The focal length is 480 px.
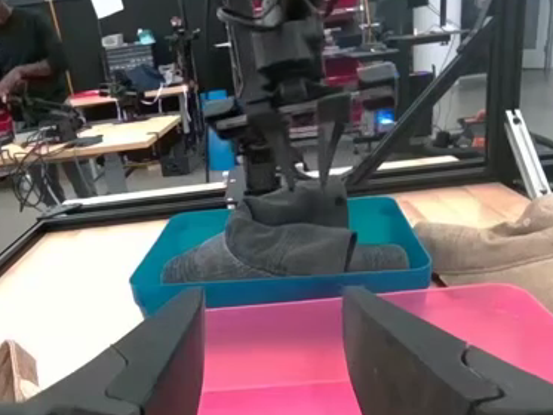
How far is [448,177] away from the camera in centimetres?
79.3

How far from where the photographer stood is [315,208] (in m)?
0.455

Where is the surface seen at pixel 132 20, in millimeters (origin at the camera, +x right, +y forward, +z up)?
(-1451, 4769, 1881)

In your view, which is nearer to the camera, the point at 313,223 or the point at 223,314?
the point at 223,314

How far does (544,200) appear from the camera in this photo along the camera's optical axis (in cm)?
51.7

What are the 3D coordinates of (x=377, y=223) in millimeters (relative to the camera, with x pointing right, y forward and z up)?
(108, 537, -18)

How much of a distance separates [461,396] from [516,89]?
766mm

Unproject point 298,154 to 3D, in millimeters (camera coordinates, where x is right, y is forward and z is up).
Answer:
(21, 486, 52)

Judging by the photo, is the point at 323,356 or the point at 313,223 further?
the point at 313,223

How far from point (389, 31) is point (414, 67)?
0.335 metres

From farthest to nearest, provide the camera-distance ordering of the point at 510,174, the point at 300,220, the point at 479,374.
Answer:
the point at 510,174
the point at 300,220
the point at 479,374

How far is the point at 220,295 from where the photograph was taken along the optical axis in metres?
0.405

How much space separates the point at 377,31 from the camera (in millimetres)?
3834

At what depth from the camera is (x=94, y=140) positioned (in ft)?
7.218

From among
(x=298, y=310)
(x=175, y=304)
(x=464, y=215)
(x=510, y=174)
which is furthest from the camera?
(x=510, y=174)

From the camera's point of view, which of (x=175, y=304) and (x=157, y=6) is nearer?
(x=175, y=304)

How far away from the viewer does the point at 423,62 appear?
3.851m

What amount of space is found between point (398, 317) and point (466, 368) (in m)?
0.019

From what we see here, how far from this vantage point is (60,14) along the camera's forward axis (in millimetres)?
4688

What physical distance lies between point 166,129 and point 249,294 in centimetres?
206.5

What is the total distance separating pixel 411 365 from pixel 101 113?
3.760 m

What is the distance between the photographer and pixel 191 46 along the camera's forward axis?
4.651 m

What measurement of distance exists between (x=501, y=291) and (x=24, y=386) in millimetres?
329
